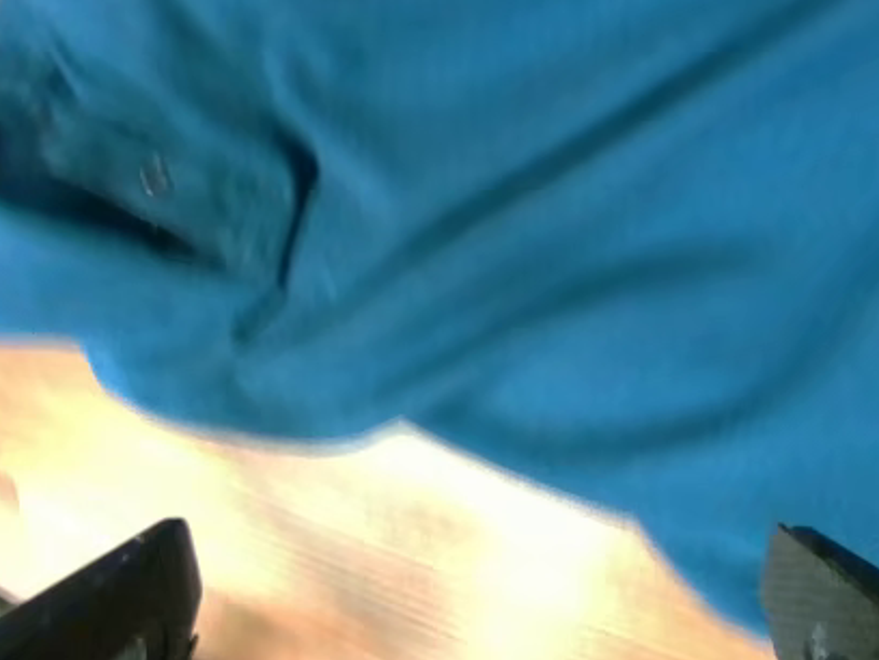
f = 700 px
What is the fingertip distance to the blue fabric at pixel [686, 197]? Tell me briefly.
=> roughly 0.164 meters
